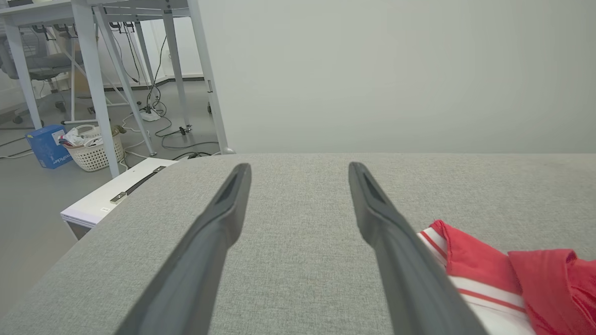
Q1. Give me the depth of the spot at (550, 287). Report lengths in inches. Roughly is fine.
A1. 7

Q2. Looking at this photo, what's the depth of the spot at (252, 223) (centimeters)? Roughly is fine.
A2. 31

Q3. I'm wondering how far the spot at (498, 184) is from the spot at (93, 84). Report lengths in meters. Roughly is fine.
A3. 1.20

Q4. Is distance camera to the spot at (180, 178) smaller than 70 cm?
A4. Yep.

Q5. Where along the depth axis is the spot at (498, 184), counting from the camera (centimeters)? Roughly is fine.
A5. 35

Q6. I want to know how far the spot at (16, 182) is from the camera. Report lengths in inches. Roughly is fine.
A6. 49

